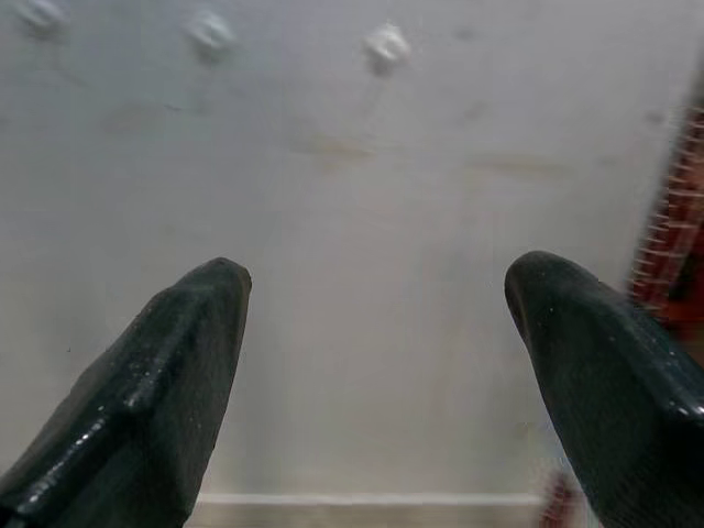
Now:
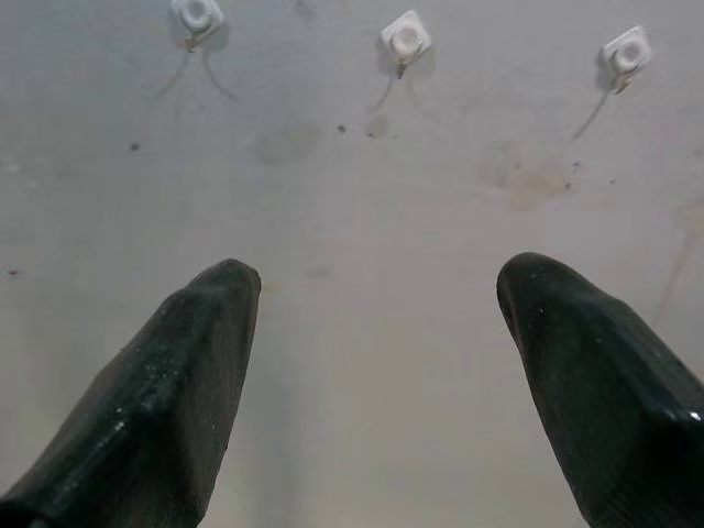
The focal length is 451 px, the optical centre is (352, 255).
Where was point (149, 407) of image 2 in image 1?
on the gripper
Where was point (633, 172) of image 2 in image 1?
[414, 139]
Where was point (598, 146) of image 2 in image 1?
[383, 119]
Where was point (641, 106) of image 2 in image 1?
[409, 87]
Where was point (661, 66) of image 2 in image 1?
[417, 56]
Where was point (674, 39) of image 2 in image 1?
[422, 36]
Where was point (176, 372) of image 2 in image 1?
on the gripper
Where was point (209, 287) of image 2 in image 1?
on the gripper
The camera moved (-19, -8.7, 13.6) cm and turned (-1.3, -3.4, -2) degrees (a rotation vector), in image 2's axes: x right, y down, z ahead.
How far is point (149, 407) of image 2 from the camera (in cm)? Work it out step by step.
Same point in image 1: it moves with the camera, so can't triangulate
Depth by eye ~ 5.6 cm
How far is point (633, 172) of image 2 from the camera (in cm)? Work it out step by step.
Same point in image 1: (414, 139)
Lens distortion: small
With the camera's turn undone = (414, 139) rotated by (1.3, 3.4, 2) degrees = (446, 130)
Disparity in x = 446 - 633 = -187 px
Pixels from centre = 446 - 352 = 94 px
Depth = (focal length * move right - pixels from centre * move ahead) / disparity = (451 * (-19) - 94 * 13.6) / (-187) = (-8569 - 1278.4) / (-187) = -9847.4 / (-187) = 52.7 cm
